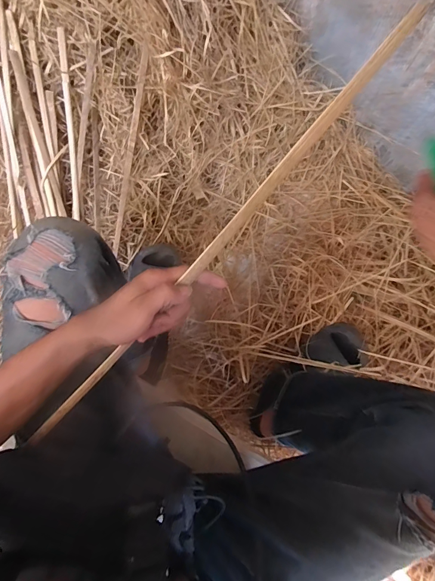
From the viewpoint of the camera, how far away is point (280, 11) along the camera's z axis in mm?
715

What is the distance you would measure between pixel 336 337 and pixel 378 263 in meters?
0.21

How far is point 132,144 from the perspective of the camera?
0.69 metres

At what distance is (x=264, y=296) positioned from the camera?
86.9cm

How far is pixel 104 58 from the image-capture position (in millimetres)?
620

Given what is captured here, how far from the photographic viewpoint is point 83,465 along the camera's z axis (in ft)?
1.43

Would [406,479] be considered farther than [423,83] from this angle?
No

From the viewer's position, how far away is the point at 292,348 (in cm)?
82.8

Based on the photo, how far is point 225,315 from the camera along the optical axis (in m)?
0.85

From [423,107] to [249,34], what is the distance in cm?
39.7

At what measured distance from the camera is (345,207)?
0.90 m

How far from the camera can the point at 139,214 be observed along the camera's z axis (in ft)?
2.57

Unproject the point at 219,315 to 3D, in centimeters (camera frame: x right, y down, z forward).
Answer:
(0.4, 6.0, 85.5)

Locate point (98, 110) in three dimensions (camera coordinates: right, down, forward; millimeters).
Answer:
(-236, -357, 667)

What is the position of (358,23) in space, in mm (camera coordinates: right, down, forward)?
(283, -536, 664)

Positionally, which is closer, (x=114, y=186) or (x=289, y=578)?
(x=289, y=578)

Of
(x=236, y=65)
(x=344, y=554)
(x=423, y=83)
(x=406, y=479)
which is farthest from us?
(x=236, y=65)

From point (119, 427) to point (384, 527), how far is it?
1.047 feet

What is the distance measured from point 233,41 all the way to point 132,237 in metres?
0.48

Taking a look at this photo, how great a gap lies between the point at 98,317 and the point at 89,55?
530 mm

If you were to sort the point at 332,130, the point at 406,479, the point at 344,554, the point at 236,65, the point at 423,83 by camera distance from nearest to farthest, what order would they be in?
1. the point at 406,479
2. the point at 344,554
3. the point at 423,83
4. the point at 236,65
5. the point at 332,130

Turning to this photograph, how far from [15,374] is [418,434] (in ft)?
1.37
